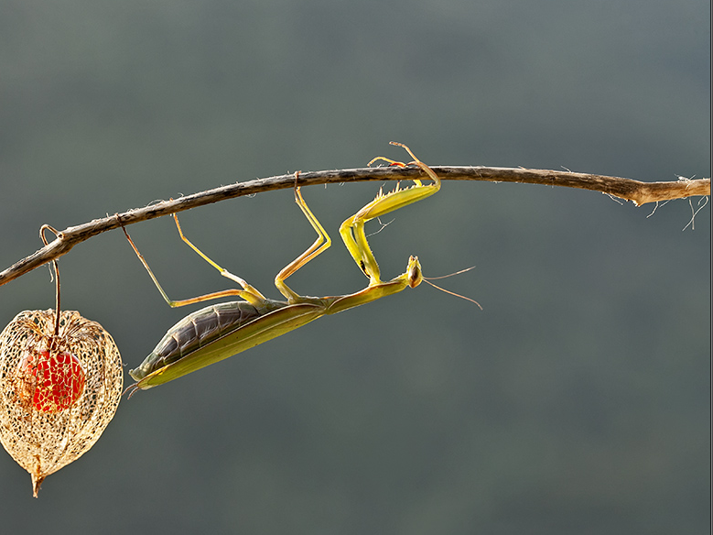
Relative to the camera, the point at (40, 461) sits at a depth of two hundred thirteen millimetres.
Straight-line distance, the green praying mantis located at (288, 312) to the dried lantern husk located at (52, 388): fifty-six millimetres.
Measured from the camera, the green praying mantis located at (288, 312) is two hundred twenty-seven millimetres away.
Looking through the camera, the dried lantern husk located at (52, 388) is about two hundred seven millimetres away.
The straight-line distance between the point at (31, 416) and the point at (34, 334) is seventeen millimetres.
